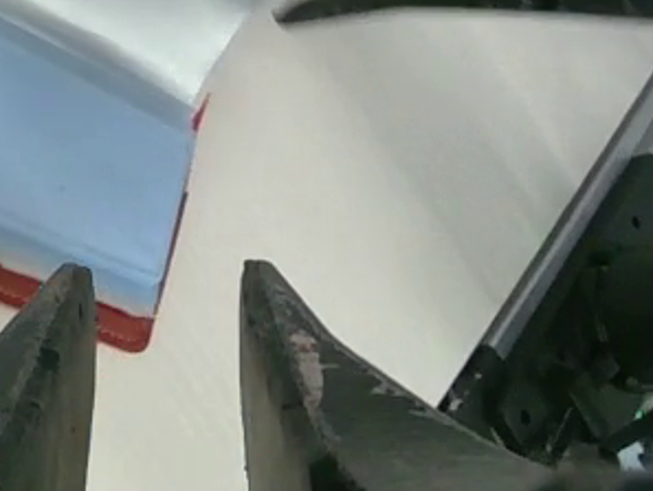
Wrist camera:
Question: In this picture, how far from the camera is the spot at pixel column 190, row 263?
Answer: ~318 mm

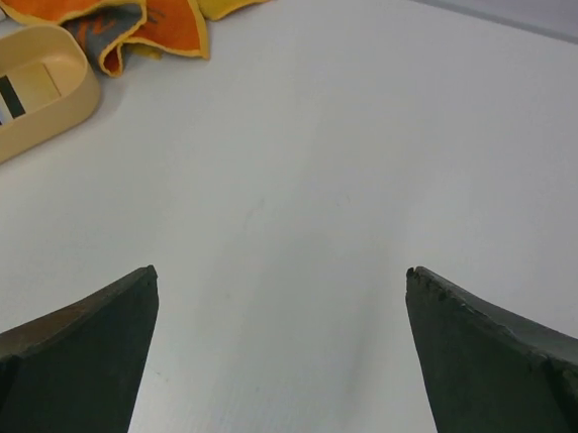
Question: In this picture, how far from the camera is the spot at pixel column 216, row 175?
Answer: ~400 mm

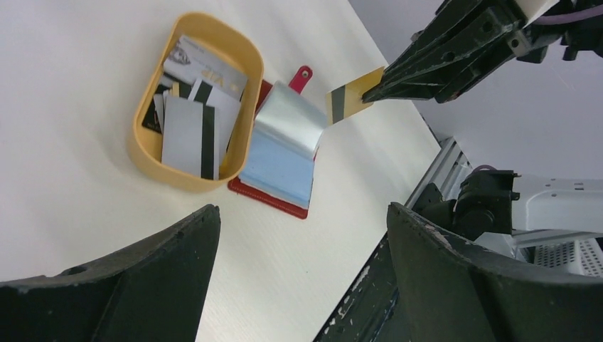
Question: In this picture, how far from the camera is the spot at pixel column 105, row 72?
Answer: ~284 mm

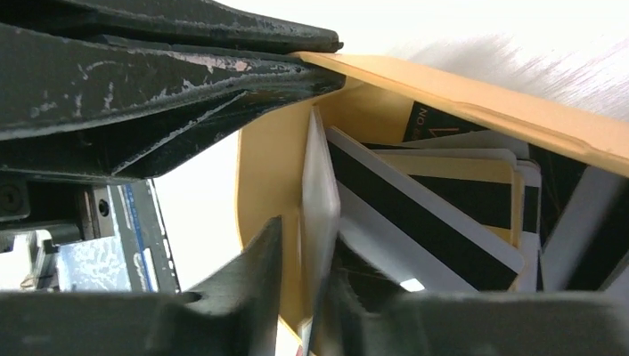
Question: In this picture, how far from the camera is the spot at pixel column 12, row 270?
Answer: ~889 mm

